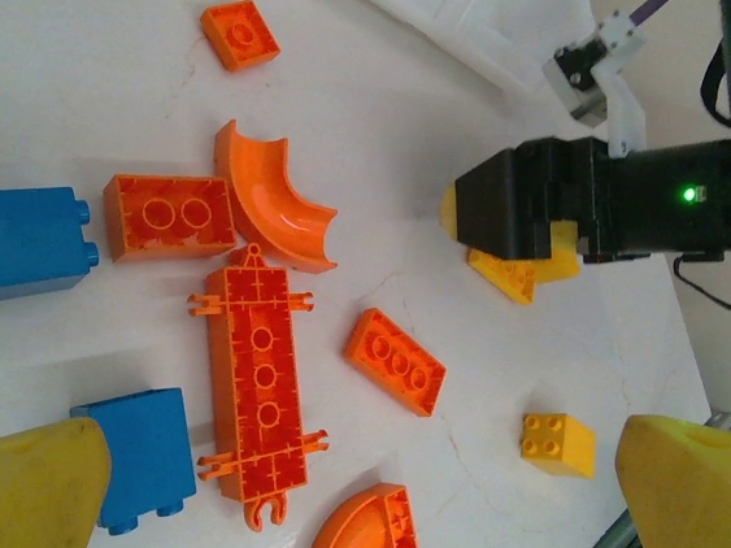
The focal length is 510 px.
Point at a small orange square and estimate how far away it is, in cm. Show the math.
Position in the image: (238, 33)
Opposite edges: (222, 6), (255, 63)
Apparent size = √((255 - 222)² + (63 - 6)²) = 66 px
Real size ≈ 3.4 cm
Distance = focal length · real size / apparent size = 510 · 3.4 / 66 = 26.3 cm
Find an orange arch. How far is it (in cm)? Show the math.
Position in the image: (275, 218)
Opposite edges: (223, 129), (322, 271)
Apparent size = √((322 - 223)² + (271 - 129)²) = 173 px
Real size ≈ 8.4 cm
Distance = focal length · real size / apparent size = 510 · 8.4 / 173 = 24.8 cm
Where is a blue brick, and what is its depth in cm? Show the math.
Position in the image: (142, 423)
Opposite edges: (124, 396), (150, 511)
Apparent size = √((150 - 124)² + (511 - 396)²) = 118 px
Real size ≈ 4.0 cm
Distance = focal length · real size / apparent size = 510 · 4.0 / 118 = 17.3 cm
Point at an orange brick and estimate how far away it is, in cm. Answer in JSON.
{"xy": [382, 351], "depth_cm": 28.1}
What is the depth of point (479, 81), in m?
0.42
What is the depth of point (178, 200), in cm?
21.7
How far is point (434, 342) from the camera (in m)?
0.32
